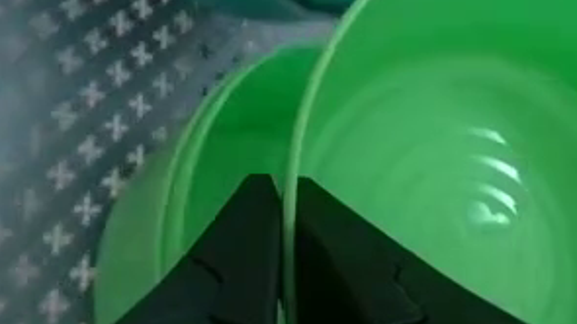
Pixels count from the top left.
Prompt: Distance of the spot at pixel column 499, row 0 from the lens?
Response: I'd say 151 mm.

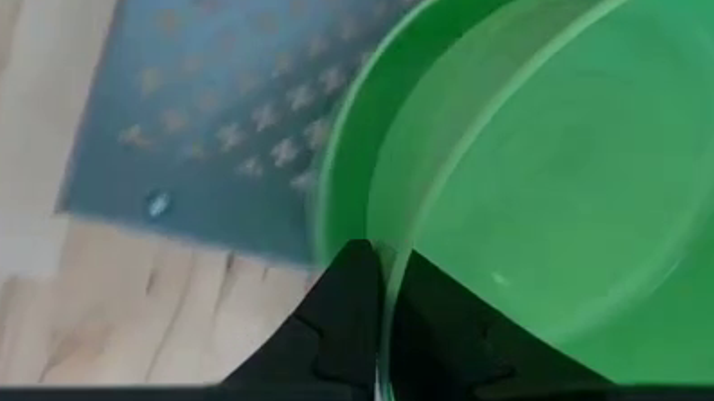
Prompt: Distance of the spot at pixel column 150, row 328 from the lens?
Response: I'd say 290 mm.

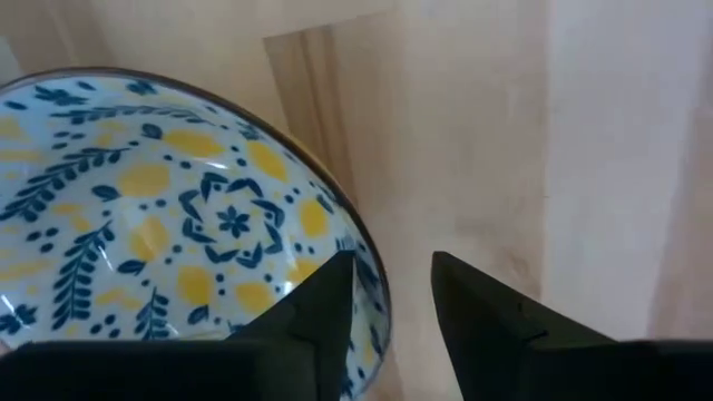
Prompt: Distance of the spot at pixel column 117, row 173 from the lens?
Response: I'd say 120 mm.

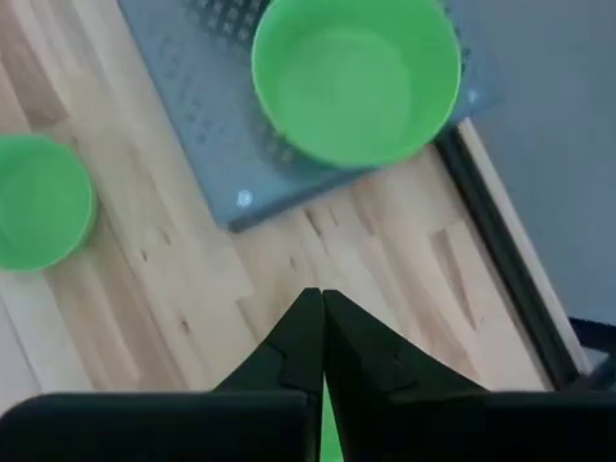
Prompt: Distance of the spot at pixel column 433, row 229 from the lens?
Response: I'd say 426 mm.

